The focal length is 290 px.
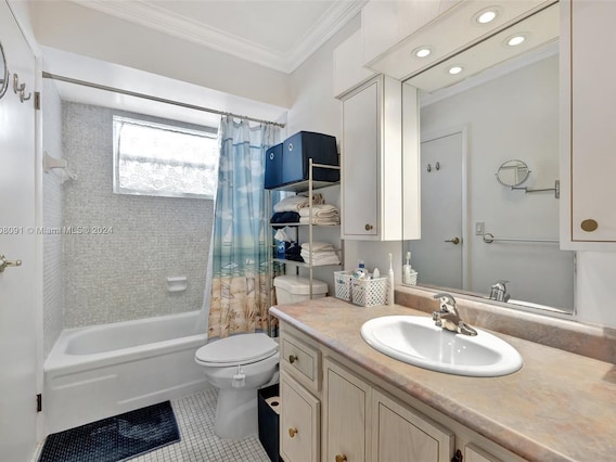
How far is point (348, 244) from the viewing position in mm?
1788

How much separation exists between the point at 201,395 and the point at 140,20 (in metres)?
2.63

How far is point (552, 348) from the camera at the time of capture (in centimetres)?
86

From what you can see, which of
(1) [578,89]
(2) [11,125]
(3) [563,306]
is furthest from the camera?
(2) [11,125]

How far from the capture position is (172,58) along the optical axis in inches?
78.0

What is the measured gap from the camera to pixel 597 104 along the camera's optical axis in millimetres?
665

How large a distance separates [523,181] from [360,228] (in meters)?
0.71

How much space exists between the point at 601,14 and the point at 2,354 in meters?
2.25

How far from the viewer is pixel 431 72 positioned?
1.27 m

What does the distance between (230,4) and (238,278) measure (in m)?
1.85

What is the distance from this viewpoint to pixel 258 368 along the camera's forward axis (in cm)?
180

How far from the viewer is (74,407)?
187 cm

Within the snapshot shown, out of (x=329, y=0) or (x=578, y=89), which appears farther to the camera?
(x=329, y=0)

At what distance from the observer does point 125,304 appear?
2.62 m

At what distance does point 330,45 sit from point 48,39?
1.64m

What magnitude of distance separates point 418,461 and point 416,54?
1423 millimetres

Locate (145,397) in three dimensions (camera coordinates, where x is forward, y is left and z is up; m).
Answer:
(2.08, 1.13, -1.17)

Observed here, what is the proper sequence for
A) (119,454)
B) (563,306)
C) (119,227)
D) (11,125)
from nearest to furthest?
(563,306) < (11,125) < (119,454) < (119,227)

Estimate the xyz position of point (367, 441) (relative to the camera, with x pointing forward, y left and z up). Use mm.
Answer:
(866, -182, -642)

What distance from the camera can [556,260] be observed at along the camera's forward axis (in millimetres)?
918

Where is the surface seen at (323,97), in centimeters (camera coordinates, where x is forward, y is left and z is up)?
(201, -12, 94)

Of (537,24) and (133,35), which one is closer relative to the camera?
(537,24)

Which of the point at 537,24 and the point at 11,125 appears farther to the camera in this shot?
the point at 11,125
